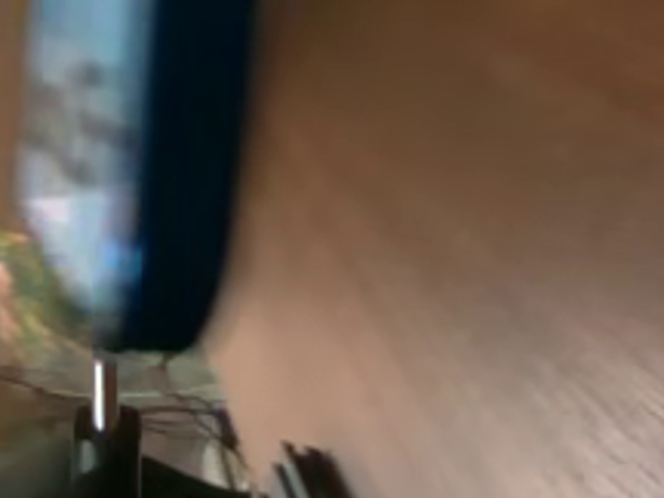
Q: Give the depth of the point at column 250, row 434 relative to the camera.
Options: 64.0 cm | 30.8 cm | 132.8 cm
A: 64.0 cm
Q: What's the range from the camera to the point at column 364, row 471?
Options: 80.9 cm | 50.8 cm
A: 50.8 cm
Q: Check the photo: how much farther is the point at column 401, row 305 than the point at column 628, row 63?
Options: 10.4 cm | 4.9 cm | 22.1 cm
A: 10.4 cm
